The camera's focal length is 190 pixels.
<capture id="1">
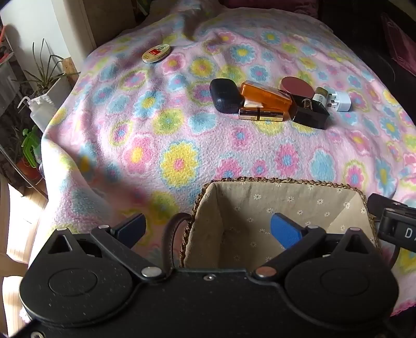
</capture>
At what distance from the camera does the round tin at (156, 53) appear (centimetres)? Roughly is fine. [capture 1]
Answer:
39 cm
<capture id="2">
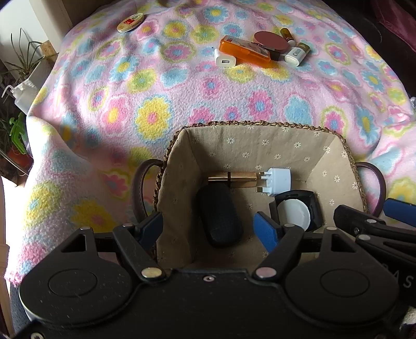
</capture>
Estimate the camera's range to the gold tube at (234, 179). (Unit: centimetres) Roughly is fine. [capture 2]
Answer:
28 cm
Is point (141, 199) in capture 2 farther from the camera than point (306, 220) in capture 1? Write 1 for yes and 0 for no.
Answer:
0
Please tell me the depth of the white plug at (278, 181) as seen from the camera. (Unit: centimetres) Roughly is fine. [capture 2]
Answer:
25 cm
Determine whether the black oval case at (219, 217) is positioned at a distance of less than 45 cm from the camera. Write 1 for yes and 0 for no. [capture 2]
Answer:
1
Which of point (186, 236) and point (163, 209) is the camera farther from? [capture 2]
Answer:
point (186, 236)
